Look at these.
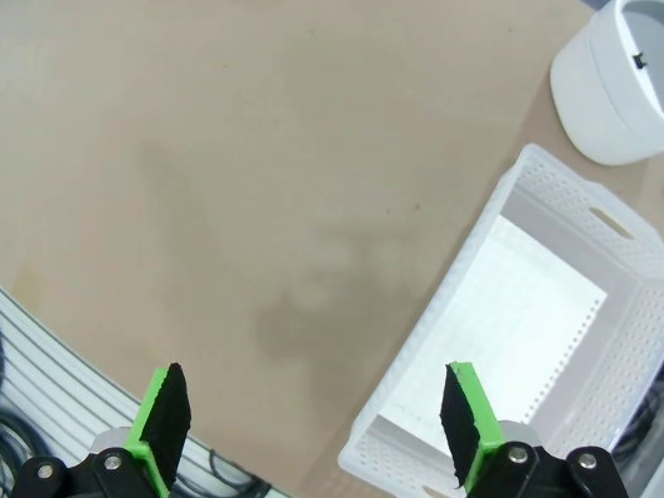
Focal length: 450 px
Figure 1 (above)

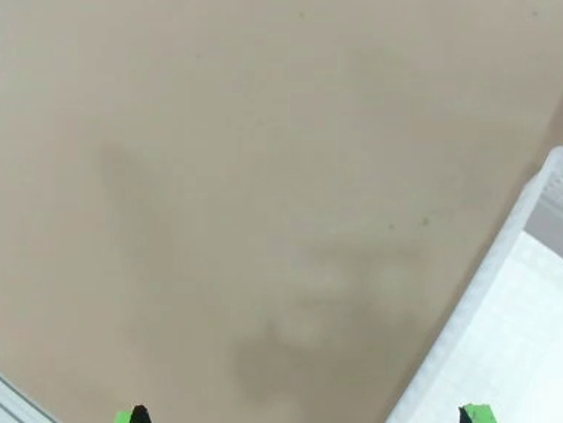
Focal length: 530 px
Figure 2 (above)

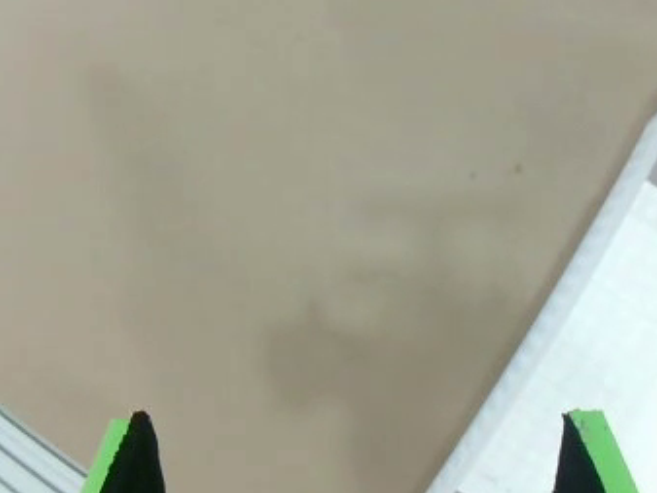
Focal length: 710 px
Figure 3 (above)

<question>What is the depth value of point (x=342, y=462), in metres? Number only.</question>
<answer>0.399</answer>
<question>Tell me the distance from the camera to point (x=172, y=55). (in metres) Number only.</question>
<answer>0.411</answer>
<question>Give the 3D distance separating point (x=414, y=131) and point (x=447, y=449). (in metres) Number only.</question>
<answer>0.182</answer>
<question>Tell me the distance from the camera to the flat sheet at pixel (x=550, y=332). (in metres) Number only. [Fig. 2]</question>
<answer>0.367</answer>
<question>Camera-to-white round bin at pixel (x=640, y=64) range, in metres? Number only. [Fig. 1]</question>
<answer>0.266</answer>
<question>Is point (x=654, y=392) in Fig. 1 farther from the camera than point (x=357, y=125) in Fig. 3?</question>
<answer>Yes</answer>
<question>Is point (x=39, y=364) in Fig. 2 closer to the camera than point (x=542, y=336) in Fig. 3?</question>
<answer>No</answer>
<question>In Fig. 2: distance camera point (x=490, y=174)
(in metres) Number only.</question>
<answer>0.391</answer>
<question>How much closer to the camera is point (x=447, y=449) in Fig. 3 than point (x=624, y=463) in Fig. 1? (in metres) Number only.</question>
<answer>0.847</answer>
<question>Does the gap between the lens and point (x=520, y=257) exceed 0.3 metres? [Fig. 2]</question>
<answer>Yes</answer>
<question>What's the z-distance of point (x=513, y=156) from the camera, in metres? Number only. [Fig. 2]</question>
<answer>0.391</answer>
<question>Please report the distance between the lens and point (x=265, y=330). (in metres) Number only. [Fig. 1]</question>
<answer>0.399</answer>
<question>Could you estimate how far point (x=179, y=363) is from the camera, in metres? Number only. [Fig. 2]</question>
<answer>0.398</answer>
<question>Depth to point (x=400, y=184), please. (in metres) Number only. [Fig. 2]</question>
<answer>0.397</answer>
